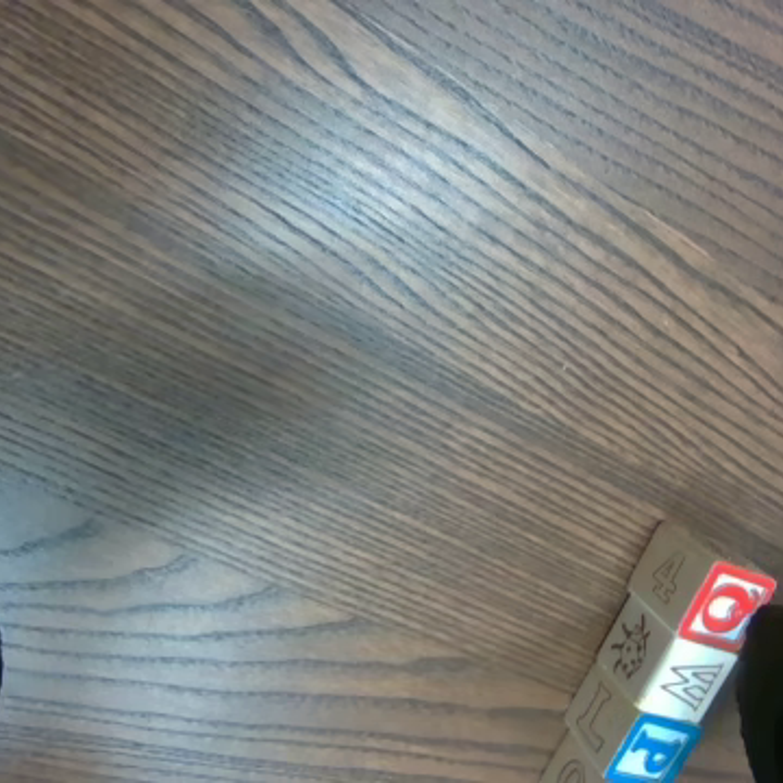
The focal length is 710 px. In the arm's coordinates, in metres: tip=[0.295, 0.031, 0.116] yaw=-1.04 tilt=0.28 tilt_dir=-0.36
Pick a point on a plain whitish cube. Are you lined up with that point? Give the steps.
Plain whitish cube: pixel (668, 670)
Where the gripper would land: (265, 391)
Offset right in the picture ≈ 0.132 m
Offset up in the picture ≈ -0.099 m
Picture right, in the arm's axes = (cos(yaw), sin(yaw)) = (cos(-1.04), sin(-1.04)) = (0.506, -0.862)
Picture up, in the arm's axes = (-sin(yaw), cos(yaw)) = (0.862, 0.506)
Move = offset right × picture right + offset up × picture up = 0.132 × (0.506, -0.862) + (-0.099) × (0.862, 0.506) = (-0.019, -0.164) m
Goal = tip + move = (0.295, 0.031) + (-0.019, -0.164) = (0.276, -0.133) m
Distance to move = √((-0.019)² + (-0.164)²) = 0.165 m
Lined up (within 0.02 m)? 0.165 ≥ 0.02, so no
